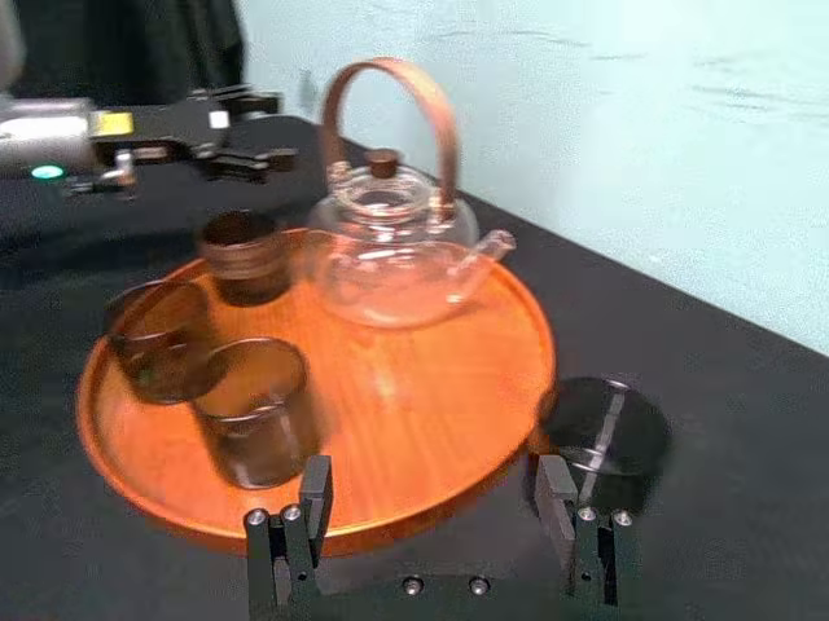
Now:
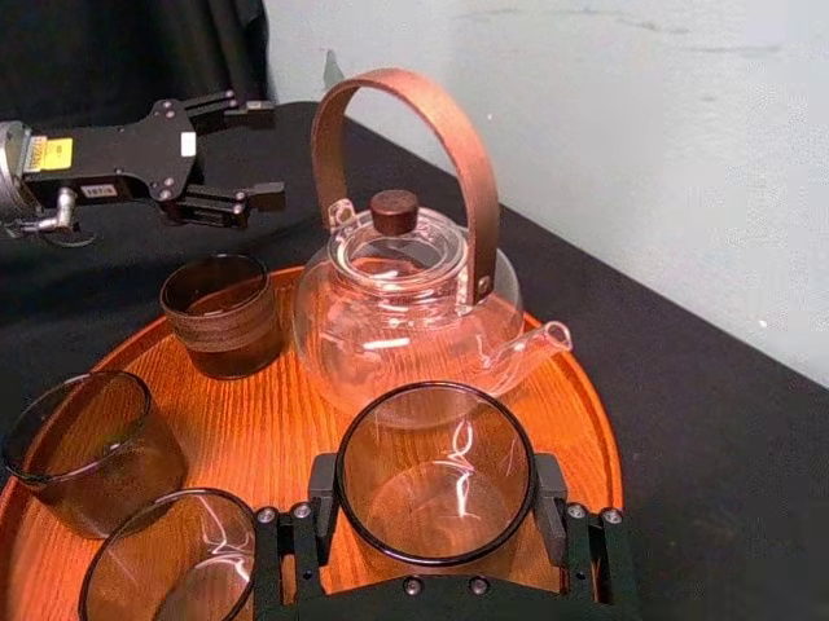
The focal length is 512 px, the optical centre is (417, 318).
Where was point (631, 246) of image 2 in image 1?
[560, 212]
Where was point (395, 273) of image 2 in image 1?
[384, 205]
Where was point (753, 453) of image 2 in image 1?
[646, 339]
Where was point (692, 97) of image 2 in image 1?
[595, 92]
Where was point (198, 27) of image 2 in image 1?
[183, 48]
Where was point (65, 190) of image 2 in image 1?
[124, 150]
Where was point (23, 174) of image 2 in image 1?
[91, 137]
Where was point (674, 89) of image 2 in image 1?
[583, 87]
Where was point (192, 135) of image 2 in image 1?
[222, 113]
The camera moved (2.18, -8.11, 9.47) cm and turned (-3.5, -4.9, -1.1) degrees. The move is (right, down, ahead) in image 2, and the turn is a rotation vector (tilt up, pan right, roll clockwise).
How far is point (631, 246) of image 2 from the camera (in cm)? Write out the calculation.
In image 1: (560, 212)
Lens distortion: small
Without the rotation = (560, 212) rotated by (3.5, 4.9, 1.1) degrees = (613, 179)
Disparity in y = 179 - 246 = -67 px
Pixels from centre = 179 - 318 = -139 px
Depth = (focal length · move down - pixels from centre · move ahead) / disparity = (512 · (-8.11) - (-139) · 9.47) / (-67) = (-4152.32 - (-1316.33)) / (-67) = -2835.99 / (-67) = 42.3 cm
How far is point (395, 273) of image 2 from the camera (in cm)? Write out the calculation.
In image 1: (384, 205)
Lens distortion: small
Without the rotation = (384, 205) rotated by (3.5, 4.9, 1.1) degrees = (430, 172)
Disparity in y = 172 - 273 = -101 px
Pixels from centre = 172 - 318 = -146 px
Depth = (focal length · move down - pixels from centre · move ahead) / disparity = (512 · (-8.11) - (-146) · 9.47) / (-101) = (-4152.32 - (-1382.62)) / (-101) = -2769.7 / (-101) = 27.4 cm
